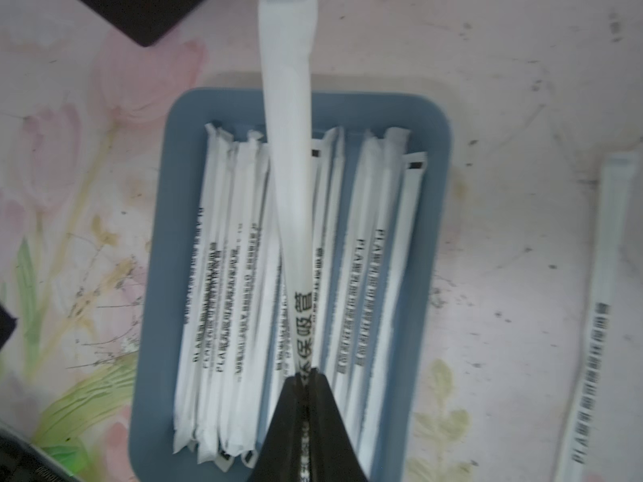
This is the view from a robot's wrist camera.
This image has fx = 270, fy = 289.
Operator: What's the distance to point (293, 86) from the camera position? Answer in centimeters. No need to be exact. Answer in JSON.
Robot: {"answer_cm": 8}
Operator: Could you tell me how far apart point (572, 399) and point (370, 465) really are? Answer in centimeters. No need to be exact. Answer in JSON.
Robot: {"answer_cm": 14}
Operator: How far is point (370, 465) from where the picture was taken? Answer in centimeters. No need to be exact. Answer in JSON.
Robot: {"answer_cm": 20}
